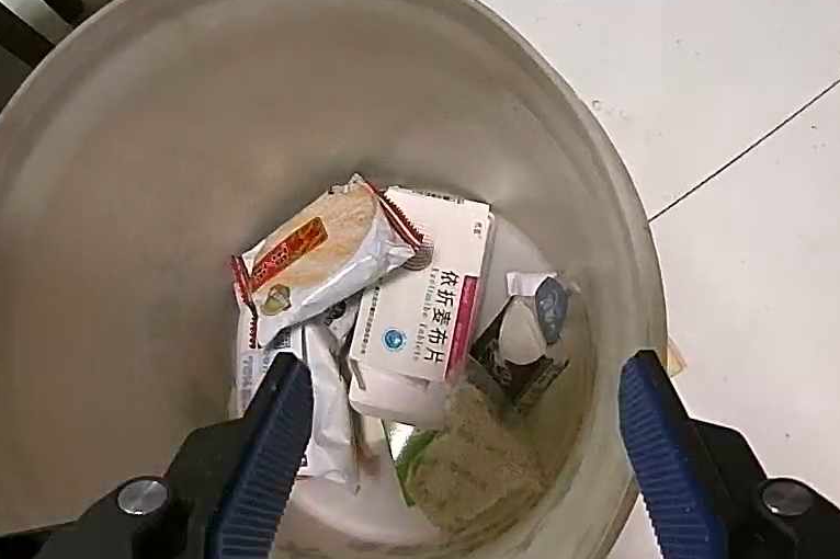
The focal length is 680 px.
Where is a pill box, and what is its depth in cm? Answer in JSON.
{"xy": [436, 323], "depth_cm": 35.7}
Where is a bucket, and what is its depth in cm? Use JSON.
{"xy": [250, 16], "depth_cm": 24.1}
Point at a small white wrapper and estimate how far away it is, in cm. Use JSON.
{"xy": [522, 343], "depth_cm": 33.7}
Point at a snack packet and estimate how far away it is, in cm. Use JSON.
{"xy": [327, 258], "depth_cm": 33.2}
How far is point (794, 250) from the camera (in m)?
0.494
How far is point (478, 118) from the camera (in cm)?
28.3
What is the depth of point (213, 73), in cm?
26.5
